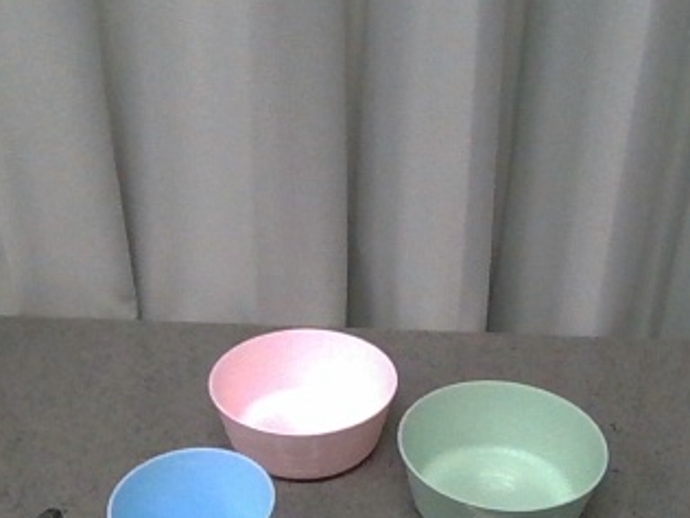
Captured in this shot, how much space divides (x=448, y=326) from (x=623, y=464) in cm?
19.9

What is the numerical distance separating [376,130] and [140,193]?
19.0cm

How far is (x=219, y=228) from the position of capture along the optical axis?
2.241 feet

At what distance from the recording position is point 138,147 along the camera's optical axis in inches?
26.29

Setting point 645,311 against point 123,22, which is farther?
point 645,311

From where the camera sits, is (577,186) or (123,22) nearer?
(123,22)

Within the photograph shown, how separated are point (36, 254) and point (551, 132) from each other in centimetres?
41.0

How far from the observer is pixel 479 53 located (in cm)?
61.1

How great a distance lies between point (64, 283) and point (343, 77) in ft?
0.916

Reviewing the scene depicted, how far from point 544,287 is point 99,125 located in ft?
1.216

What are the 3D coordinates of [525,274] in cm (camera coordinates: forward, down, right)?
(71.2, 1.3, 14.7)

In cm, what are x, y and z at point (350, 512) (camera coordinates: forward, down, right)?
(50.9, 15.2, 0.3)

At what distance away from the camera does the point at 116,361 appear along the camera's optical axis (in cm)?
65.8

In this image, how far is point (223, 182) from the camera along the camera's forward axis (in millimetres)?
665

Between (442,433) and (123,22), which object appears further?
(123,22)

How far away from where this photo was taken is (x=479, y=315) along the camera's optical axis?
709mm

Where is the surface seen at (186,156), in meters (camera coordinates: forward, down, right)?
(0.661, -0.076, -0.119)

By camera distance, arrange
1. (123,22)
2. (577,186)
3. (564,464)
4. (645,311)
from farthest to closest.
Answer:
(645,311) > (577,186) > (123,22) > (564,464)

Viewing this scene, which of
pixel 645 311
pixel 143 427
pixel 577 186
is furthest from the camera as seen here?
pixel 645 311

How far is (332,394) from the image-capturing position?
604 millimetres

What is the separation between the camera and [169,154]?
2.178 feet

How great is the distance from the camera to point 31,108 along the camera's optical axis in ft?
2.062

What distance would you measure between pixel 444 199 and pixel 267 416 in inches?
8.29
